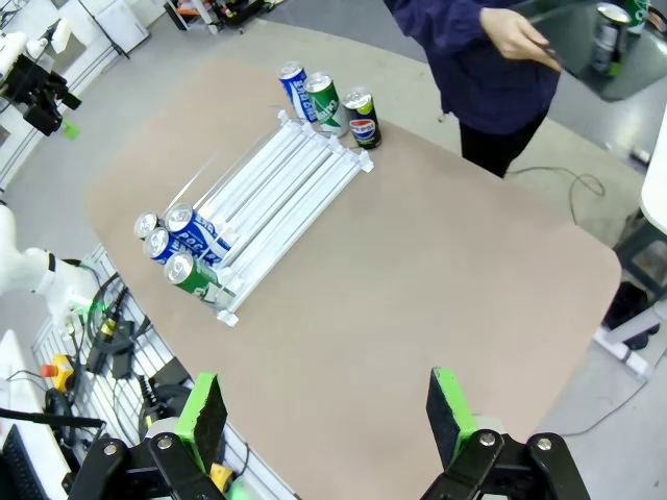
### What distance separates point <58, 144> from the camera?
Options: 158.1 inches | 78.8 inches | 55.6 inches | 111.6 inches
111.6 inches

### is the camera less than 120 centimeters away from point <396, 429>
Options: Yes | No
Yes

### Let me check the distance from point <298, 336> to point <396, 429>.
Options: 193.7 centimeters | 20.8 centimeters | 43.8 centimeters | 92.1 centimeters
20.8 centimeters

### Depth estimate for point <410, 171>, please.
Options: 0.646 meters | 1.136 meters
0.646 meters

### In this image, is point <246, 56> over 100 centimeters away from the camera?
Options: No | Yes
Yes

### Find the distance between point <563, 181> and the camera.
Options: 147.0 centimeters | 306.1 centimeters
147.0 centimeters

